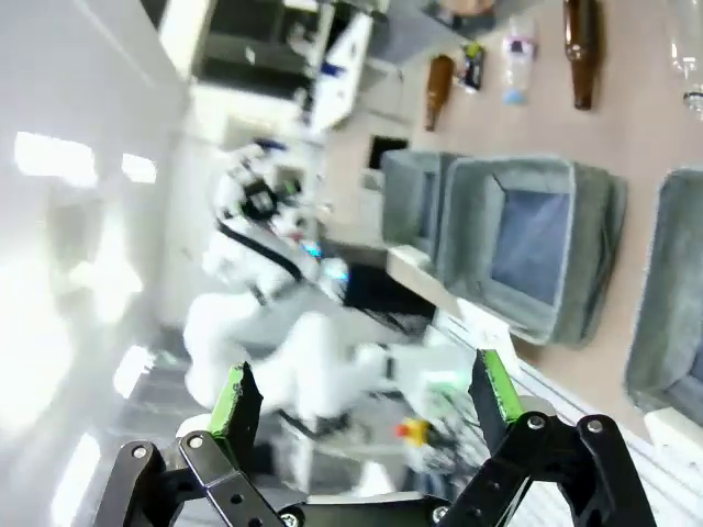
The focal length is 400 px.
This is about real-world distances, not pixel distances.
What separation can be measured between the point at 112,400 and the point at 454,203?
4.522 meters

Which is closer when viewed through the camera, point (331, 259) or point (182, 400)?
point (331, 259)

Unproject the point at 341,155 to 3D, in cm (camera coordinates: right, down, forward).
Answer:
(-7.0, -75.3, 251.3)

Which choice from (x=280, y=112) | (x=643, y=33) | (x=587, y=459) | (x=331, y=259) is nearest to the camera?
(x=587, y=459)

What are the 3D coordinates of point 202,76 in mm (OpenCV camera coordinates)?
(-2128, -2785, 4950)

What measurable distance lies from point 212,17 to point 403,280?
5.552 m

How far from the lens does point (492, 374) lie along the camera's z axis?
0.395ft

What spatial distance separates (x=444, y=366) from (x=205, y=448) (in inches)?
36.89

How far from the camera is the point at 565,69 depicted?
1.654 feet

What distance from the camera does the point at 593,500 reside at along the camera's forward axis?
0.073 metres

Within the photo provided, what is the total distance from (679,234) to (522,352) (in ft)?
1.089

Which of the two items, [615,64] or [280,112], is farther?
[280,112]

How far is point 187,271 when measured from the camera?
5.735 m

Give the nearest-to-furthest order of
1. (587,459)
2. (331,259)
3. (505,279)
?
(587,459) → (505,279) → (331,259)

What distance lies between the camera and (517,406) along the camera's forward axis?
0.344 ft

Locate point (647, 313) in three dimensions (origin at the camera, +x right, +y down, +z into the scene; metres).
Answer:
(0.272, 0.039, 0.295)

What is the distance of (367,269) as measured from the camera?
6.980ft

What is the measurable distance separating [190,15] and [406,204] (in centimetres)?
525.7

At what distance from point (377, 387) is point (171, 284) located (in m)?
5.597

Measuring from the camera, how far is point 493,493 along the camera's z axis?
72 mm

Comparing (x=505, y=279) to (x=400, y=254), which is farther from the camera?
(x=400, y=254)

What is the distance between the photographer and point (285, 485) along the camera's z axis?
335.8cm

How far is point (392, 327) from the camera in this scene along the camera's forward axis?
2407 millimetres
